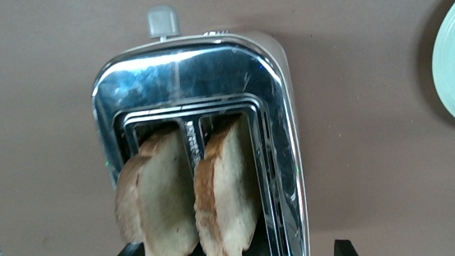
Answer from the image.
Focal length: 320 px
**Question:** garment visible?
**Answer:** No

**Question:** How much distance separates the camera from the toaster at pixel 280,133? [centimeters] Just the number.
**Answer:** 23.6

